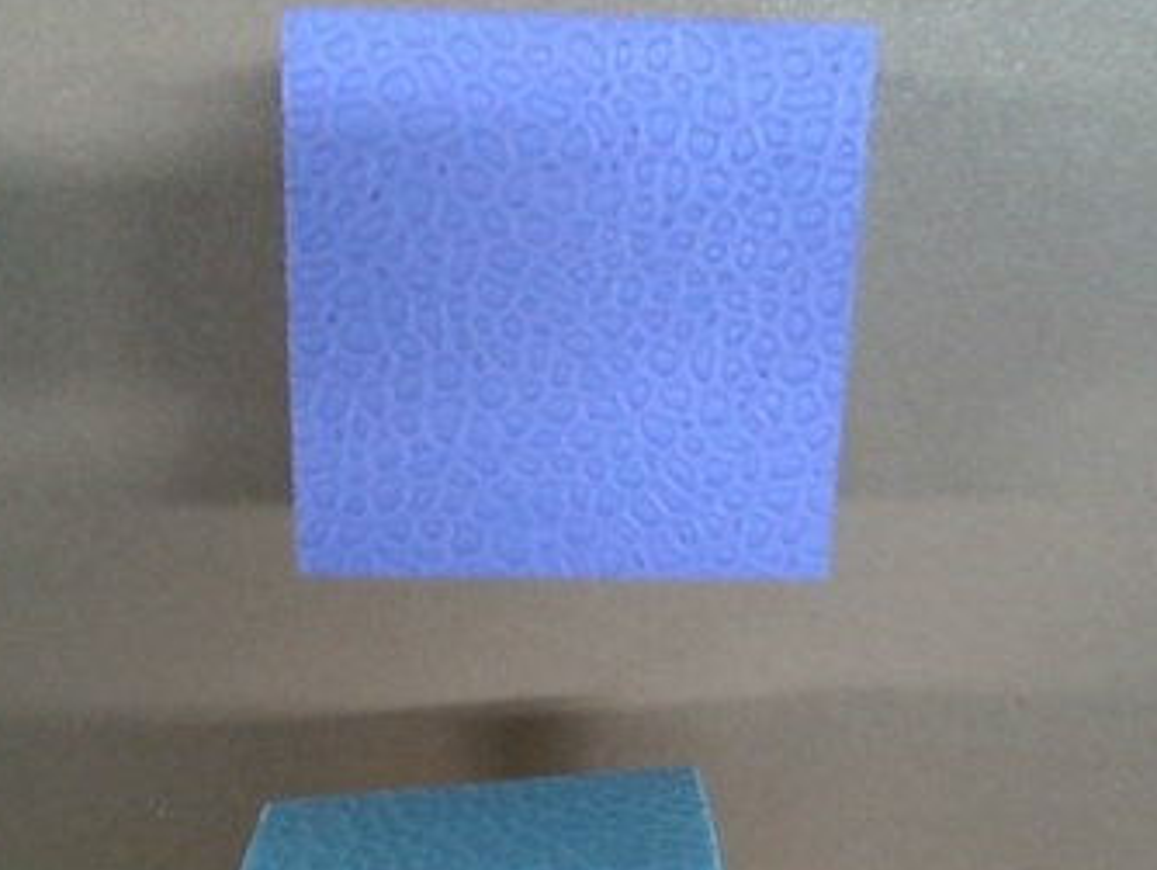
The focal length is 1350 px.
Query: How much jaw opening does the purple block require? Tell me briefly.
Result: Something like 5.7 centimetres.
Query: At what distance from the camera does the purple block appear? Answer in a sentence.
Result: It's about 13.5 centimetres away.
